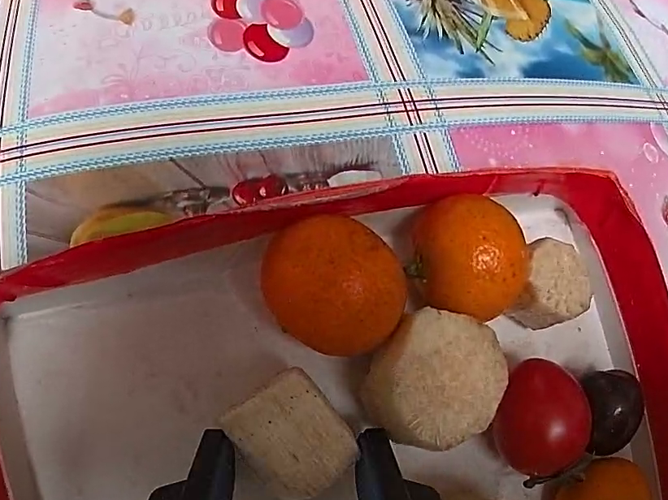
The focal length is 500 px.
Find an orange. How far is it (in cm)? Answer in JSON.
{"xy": [333, 285], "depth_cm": 11.0}
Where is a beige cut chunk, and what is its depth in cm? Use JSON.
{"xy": [288, 432], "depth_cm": 11.0}
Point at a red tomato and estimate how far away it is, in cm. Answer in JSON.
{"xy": [545, 420], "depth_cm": 11.7}
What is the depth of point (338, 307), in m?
0.111
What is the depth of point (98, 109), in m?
0.151
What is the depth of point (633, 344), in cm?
14.5
